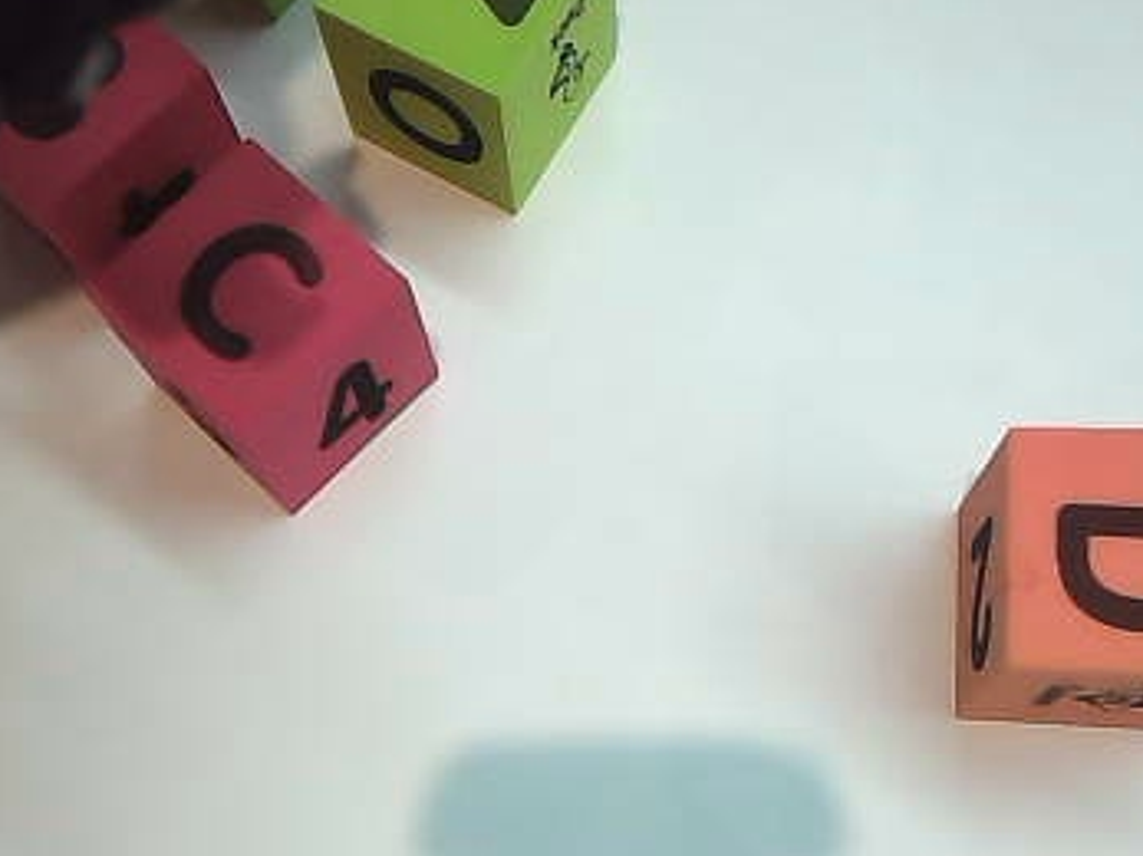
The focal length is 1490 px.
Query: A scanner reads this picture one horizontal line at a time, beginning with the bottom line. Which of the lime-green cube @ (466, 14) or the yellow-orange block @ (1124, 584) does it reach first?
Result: the yellow-orange block
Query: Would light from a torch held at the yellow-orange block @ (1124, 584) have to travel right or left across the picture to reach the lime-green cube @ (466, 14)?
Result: left
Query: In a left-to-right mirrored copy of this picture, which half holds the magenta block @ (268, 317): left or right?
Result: right
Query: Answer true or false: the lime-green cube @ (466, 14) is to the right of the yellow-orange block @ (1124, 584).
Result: false
